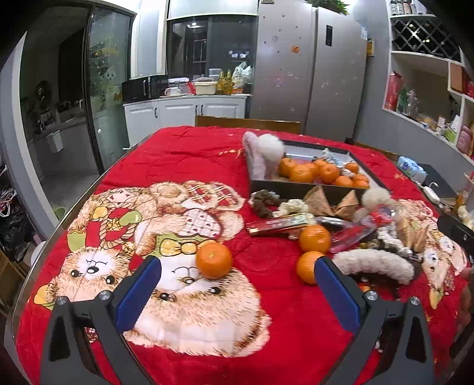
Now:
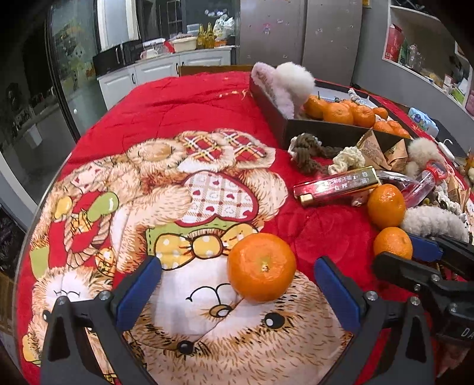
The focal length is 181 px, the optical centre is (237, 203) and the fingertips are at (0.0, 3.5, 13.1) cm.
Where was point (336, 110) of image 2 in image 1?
[298, 171]
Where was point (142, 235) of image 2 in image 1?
[154, 238]
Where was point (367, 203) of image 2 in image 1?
[299, 237]
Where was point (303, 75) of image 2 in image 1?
[275, 145]
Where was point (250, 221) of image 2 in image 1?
[215, 239]
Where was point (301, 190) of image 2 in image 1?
[251, 226]
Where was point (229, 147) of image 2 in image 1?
[215, 195]
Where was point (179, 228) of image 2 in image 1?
[176, 237]
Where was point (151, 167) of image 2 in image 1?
[165, 201]
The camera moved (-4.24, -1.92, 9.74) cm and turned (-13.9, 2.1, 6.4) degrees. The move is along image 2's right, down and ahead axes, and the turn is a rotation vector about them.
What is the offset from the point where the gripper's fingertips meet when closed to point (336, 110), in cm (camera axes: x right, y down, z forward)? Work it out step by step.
Match in image 1: (298, 171)
Lens distortion: too large to triangulate
Estimated depth: about 18.5 cm
Right of the camera: about 12.7 cm
Down from the camera: about -11.8 cm
From the fingertips = (right, down, depth) - fingertips = (12.7, -11.8, 18.5) - (0.0, 3.5, 13.1) = (12.7, -15.3, 5.4) cm
Would the fingertips close on that exact spot? no
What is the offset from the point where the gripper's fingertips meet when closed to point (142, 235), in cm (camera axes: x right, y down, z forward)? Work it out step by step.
Match in image 1: (154, 238)
Lens distortion: too large to triangulate
Estimated depth: about 12.1 cm
Right of the camera: about -7.1 cm
Down from the camera: about 2.4 cm
From the fingertips = (right, down, depth) - fingertips = (-7.1, 2.4, 12.1) - (0.0, 3.5, 13.1) = (-7.1, -1.1, -1.0) cm
Would the fingertips close on that exact spot? no
